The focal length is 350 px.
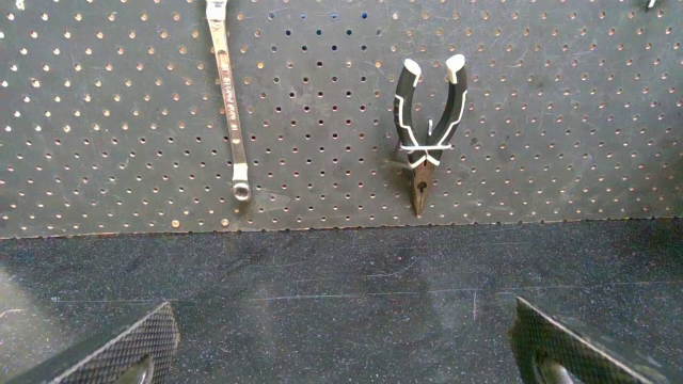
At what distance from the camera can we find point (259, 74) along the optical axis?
305 mm

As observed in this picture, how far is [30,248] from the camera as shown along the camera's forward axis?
353 mm

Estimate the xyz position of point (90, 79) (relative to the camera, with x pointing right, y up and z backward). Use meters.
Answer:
(-0.214, 0.100, -0.300)

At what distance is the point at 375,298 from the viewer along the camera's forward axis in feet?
0.97

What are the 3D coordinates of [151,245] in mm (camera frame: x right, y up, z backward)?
(-189, -55, -357)

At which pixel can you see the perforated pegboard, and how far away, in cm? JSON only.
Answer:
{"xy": [555, 127], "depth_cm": 33.7}

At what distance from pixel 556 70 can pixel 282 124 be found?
10.12 inches

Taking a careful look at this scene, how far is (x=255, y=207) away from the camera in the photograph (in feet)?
1.20

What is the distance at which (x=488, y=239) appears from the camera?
35.8cm

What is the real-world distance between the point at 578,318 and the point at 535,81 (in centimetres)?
20.8

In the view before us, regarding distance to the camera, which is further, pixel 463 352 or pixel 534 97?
pixel 534 97

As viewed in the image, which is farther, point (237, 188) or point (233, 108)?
point (237, 188)

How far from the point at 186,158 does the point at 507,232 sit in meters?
0.34

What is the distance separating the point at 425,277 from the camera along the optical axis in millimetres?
314

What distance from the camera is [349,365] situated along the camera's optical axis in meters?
0.24

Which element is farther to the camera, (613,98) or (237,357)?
(613,98)

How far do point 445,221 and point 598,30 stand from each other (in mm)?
220

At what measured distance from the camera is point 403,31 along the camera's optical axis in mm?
294
